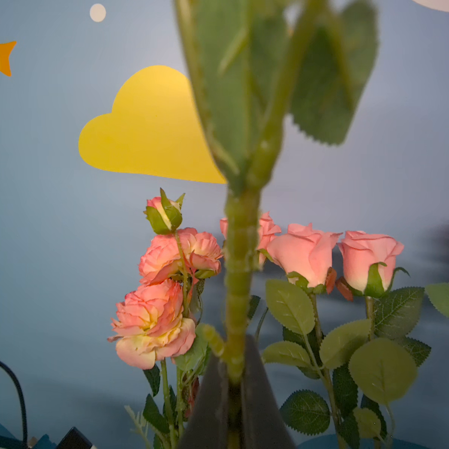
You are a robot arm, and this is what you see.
- fingertip-to-pink rosebud seen at <300, 250> distance: 15 cm
